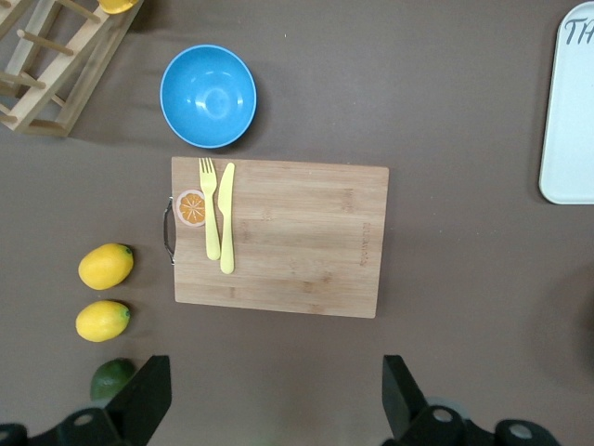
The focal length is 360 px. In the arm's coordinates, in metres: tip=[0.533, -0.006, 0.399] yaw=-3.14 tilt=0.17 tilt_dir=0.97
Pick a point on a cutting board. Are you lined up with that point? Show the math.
Cutting board: at (308, 218)
Spot straight below the gripper: (318, 208)
Offset right in the image ~ -0.016 m
Offset up in the image ~ -0.015 m
Image right, in the arm's axes = (cos(yaw), sin(yaw)) = (cos(-3.14), sin(-3.14)) = (-1.000, -0.002)
Image up, in the arm's axes = (-sin(yaw), cos(yaw)) = (0.002, -1.000)
Move = offset right * image right + offset up * image up = -0.016 * (-1.000, -0.002) + (-0.015) * (0.002, -1.000) = (0.016, 0.015) m
New position = tip + move = (0.533, -0.006) + (0.016, 0.015) = (0.549, 0.009) m
Distance to move = sqrt(0.016**2 + 0.015**2) = 0.022 m
Lined up (within 0.02 m)? 0.022 >= 0.02, so no
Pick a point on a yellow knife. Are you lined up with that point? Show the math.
Yellow knife: at (225, 188)
Spot straight below the gripper: (318, 208)
Offset right in the image ~ -0.141 m
Offset up in the image ~ 0.033 m
Image right, in the arm's axes = (cos(yaw), sin(yaw)) = (cos(-3.14), sin(-3.14)) = (-1.000, -0.002)
Image up, in the arm's axes = (-sin(yaw), cos(yaw)) = (0.002, -1.000)
Move = offset right * image right + offset up * image up = -0.141 * (-1.000, -0.002) + 0.033 * (0.002, -1.000) = (0.141, -0.033) m
New position = tip + move = (0.533, -0.006) + (0.141, -0.033) = (0.674, -0.039) m
Distance to move = sqrt(0.141**2 + (-0.033)**2) = 0.145 m
Lined up (within 0.02 m)? 0.145 >= 0.02, so no
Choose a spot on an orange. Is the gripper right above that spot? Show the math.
Orange: at (190, 200)
Spot straight below the gripper: (318, 208)
Offset right in the image ~ -0.198 m
Offset up in the image ~ 0.015 m
Image right, in the arm's axes = (cos(yaw), sin(yaw)) = (cos(-3.14), sin(-3.14)) = (-1.000, -0.002)
Image up, in the arm's axes = (-sin(yaw), cos(yaw)) = (0.002, -1.000)
Move = offset right * image right + offset up * image up = -0.198 * (-1.000, -0.002) + 0.015 * (0.002, -1.000) = (0.198, -0.015) m
New position = tip + move = (0.533, -0.006) + (0.198, -0.015) = (0.731, -0.021) m
Distance to move = sqrt(0.198**2 + (-0.015)**2) = 0.199 m
Lined up (within 0.02 m)? 0.199 >= 0.02, so no
